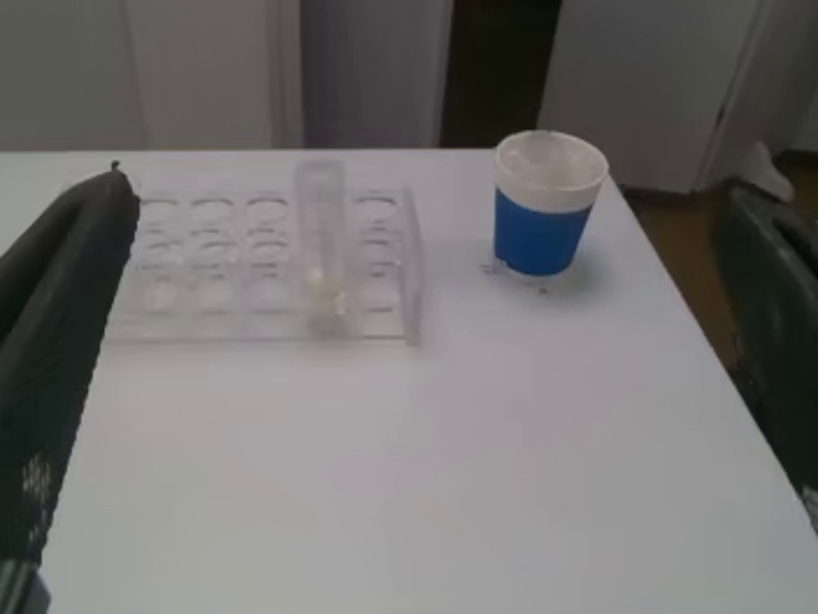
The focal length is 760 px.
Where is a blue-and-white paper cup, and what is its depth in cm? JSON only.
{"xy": [547, 161], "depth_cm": 51.5}
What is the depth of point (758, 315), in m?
0.108
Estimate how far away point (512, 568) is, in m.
0.385
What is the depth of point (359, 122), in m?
1.506
